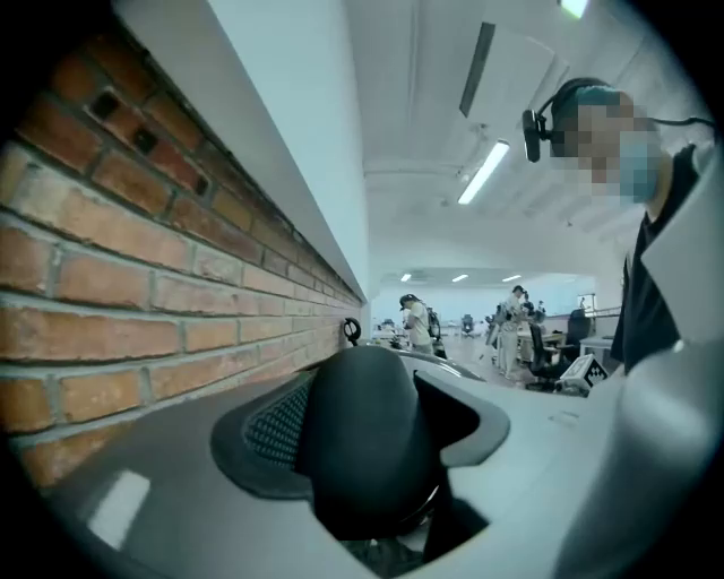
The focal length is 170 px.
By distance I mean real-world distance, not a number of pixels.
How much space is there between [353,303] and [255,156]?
6.098 ft

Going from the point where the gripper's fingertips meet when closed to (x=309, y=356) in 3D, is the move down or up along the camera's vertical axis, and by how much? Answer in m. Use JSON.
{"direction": "down", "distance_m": 0.219}

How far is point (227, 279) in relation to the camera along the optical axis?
269 millimetres

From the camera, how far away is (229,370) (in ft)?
0.839

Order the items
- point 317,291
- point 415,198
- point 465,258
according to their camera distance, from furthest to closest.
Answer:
point 465,258 → point 415,198 → point 317,291

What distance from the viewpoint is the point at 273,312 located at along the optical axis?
422 millimetres

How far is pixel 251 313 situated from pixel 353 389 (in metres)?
0.339

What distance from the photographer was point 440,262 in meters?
2.943

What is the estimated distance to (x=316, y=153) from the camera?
311 millimetres

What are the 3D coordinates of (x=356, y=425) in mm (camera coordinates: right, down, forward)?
(-2, 66, 71)

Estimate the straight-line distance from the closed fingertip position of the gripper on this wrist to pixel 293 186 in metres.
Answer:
0.341

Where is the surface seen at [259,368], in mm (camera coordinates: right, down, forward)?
(-237, 183, 348)

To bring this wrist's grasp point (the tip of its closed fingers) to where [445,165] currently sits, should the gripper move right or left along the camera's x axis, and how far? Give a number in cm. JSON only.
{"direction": "right", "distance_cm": 92.6}

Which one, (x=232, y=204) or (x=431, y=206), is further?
(x=431, y=206)

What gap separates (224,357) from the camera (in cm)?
25.0

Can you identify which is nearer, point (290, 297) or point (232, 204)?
point (232, 204)

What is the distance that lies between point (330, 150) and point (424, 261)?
287.9 cm

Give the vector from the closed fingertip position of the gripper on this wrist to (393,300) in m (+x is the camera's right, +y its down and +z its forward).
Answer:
(0.998, 0.245, 5.084)

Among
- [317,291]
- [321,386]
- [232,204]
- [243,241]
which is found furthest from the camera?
[317,291]

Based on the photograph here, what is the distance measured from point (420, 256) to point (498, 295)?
3.585m

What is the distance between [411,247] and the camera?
3.057m

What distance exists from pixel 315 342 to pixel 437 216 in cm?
323.4

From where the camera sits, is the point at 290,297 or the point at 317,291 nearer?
the point at 290,297

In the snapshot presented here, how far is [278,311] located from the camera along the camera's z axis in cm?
45.2

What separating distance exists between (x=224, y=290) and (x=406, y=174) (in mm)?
2154

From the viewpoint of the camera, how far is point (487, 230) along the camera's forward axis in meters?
2.760

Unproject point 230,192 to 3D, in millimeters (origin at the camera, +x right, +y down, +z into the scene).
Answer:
(-244, -184, 249)
